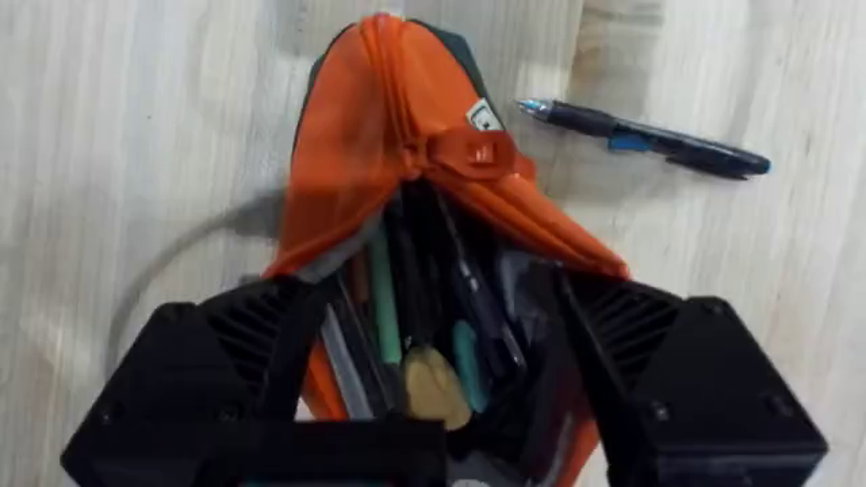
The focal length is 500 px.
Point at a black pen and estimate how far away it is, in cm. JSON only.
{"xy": [643, 135], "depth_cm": 26.2}
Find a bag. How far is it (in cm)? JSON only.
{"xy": [366, 122], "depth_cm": 19.7}
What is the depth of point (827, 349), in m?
0.29
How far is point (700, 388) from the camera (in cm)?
11.6
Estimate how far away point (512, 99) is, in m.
0.26
